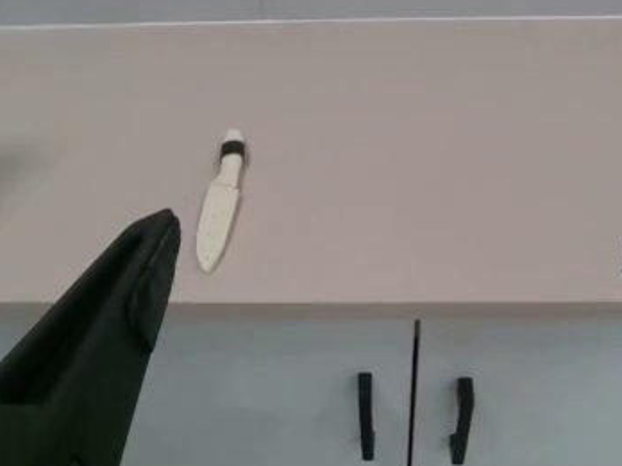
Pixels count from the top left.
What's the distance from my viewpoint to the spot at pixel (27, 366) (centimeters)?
8.3 cm.
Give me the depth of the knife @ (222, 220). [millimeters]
448 mm.
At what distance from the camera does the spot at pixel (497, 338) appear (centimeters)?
40.6 cm.
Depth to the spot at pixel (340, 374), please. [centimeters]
45.2 cm.
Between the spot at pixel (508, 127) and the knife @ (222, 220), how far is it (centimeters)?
27.1 cm.
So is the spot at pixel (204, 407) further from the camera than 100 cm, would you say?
No.
